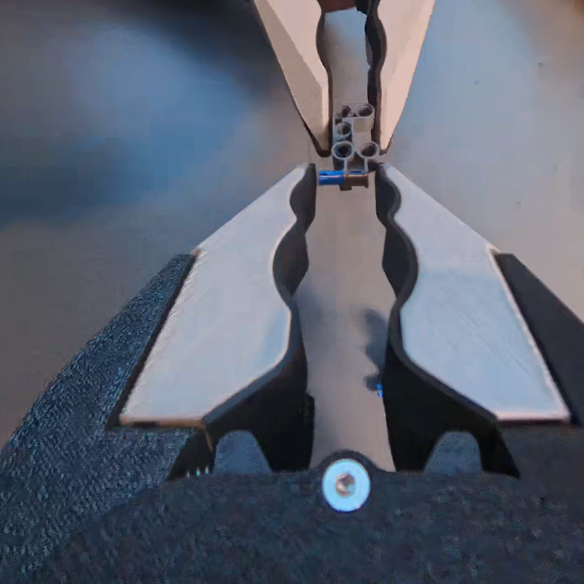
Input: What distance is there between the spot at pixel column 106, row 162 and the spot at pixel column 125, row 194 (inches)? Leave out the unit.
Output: 0.9
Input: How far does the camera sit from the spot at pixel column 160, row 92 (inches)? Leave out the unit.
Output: 9.1
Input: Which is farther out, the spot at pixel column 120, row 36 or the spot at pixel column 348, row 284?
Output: spot at pixel column 120, row 36
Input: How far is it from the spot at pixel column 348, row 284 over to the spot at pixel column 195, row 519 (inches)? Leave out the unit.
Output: 5.6
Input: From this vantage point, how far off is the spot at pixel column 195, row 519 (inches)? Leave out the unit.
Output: 2.2
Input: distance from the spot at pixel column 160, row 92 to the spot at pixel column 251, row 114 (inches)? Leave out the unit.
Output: 2.1
